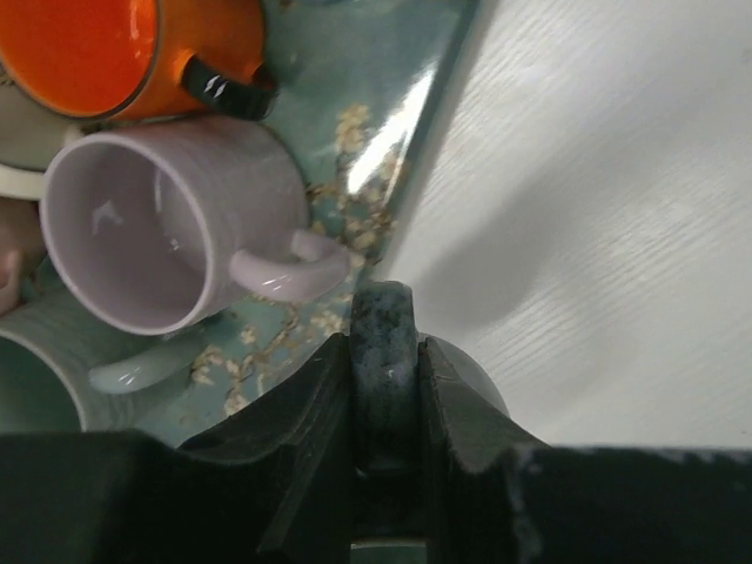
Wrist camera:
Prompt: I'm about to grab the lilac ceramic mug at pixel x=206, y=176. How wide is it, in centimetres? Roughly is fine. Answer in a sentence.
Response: To grasp the lilac ceramic mug at pixel x=206, y=176, the gripper must open about 9 centimetres.

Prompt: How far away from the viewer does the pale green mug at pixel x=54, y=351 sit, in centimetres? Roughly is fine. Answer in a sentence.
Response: The distance between the lens and the pale green mug at pixel x=54, y=351 is 27 centimetres.

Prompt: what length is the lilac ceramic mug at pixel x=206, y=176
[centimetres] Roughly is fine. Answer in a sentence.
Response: Measured along its longest side, the lilac ceramic mug at pixel x=206, y=176 is about 12 centimetres.

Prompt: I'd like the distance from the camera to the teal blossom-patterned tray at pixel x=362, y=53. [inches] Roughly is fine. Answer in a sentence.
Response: The teal blossom-patterned tray at pixel x=362, y=53 sits 10 inches from the camera.

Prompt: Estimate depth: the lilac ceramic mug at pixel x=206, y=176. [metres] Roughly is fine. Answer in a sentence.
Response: The camera sees the lilac ceramic mug at pixel x=206, y=176 at a depth of 0.21 metres.

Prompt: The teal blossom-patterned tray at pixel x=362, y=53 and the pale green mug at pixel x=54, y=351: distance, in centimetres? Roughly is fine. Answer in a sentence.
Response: As the crow flies, the teal blossom-patterned tray at pixel x=362, y=53 to the pale green mug at pixel x=54, y=351 is 22 centimetres.

